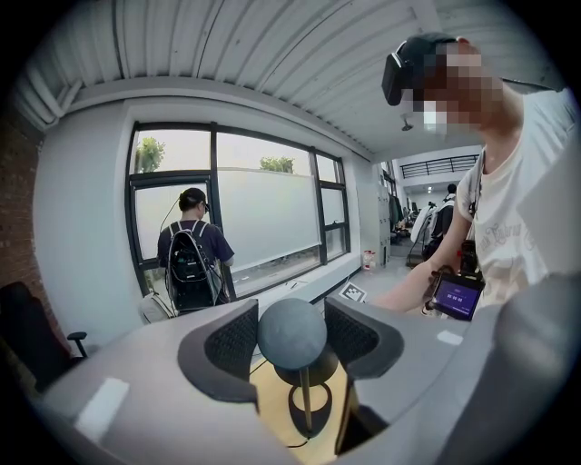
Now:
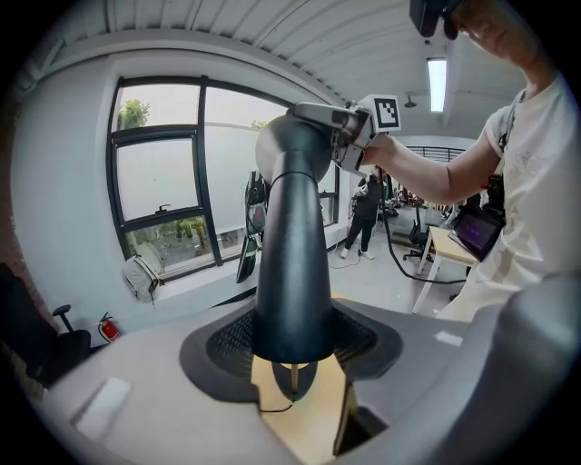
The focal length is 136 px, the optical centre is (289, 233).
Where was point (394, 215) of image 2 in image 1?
[406, 236]
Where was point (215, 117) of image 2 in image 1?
[226, 162]
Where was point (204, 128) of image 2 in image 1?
[217, 173]
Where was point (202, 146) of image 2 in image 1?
[216, 190]
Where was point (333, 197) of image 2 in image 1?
[344, 227]
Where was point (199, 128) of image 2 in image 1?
[212, 173]
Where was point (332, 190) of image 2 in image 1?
[342, 220]
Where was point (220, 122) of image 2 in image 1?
[231, 166]
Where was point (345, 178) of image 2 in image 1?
[353, 206]
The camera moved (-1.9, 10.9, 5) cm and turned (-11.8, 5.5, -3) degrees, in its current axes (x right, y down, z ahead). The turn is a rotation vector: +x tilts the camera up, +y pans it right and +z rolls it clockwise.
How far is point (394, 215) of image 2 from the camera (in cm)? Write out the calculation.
In image 1: (406, 236)
Lens distortion: too large to triangulate
Estimated depth ≈ 417.9 cm
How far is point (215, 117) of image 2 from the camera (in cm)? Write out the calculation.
In image 1: (226, 162)
Lens distortion: too large to triangulate
Estimated depth ≈ 113.9 cm
